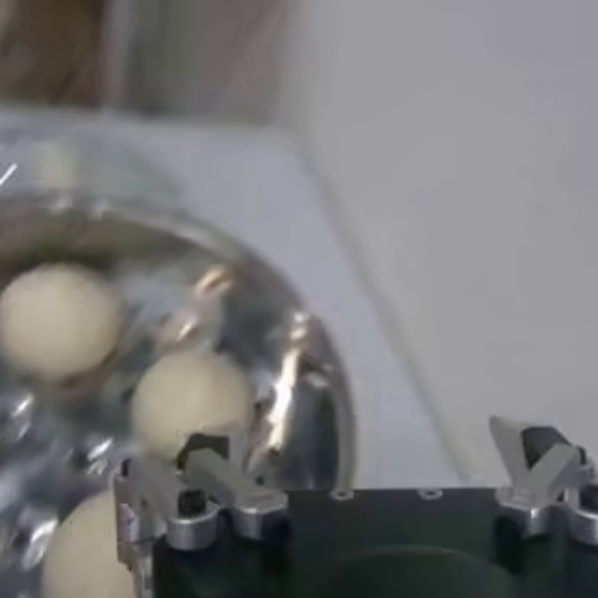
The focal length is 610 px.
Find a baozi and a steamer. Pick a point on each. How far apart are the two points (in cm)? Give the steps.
Baozi: pixel (58, 315), depth ≈ 37.0 cm
Steamer: pixel (304, 386), depth ≈ 38.3 cm
Difference in the image plane ≈ 15.6 cm
Depth difference = 38.3 − 37.0 = 1.3 cm
Total distance = √(difference in the image plane² + depth difference²) = √(15.6² + 1.3²) = 15.7 cm
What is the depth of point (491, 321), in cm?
59.6
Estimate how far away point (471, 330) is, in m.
0.620
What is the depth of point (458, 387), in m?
0.629
